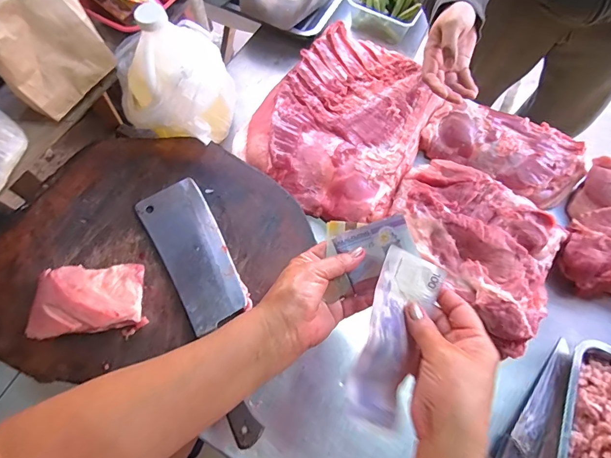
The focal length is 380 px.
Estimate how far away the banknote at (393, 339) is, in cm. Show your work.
Opposite edges: (419, 257), (365, 420)
True size ≈ 15.7 cm
Size in the image = √((419 − 365)² + (420 − 257)²) = 172 px
Distance from the camera = focal length × true size / size in the image = 380 × 15.7 / 172 = 34.7 cm
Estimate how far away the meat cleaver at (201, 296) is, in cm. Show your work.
Opposite edges: (154, 193), (260, 437)
True size ≈ 36.6 cm
Size in the image = √((260 − 154)² + (437 − 193)²) = 266 px
Distance from the camera = focal length × true size / size in the image = 380 × 36.6 / 266 = 52.3 cm
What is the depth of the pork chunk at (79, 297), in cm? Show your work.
Opposite edges: (26, 327), (148, 321)
True size ≈ 15.7 cm
Size in the image = √((148 − 26)² + (327 − 321)²) = 122 px
Distance from the camera = focal length × true size / size in the image = 380 × 15.7 / 122 = 48.9 cm
